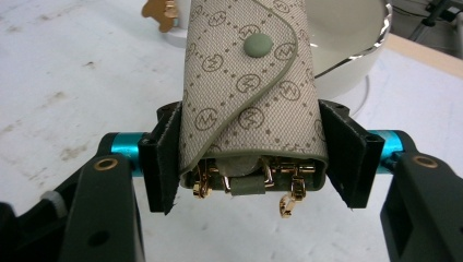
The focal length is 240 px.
Work out how far the key pouch at 248,86 is from the camera's viewpoint. Answer: Close to 8.7 centimeters.
Looking at the picture, what's the actual width of the round grey-green snap button at 259,45? Answer: Approximately 1.1 centimeters.
the depth at the round grey-green snap button at 259,45? Answer: Roughly 9.0 centimeters from the viewpoint.
Quick check: how far is the round grey-green snap button at 259,45 from the key pouch at 248,86? Answer: My estimate is 1.8 centimeters.
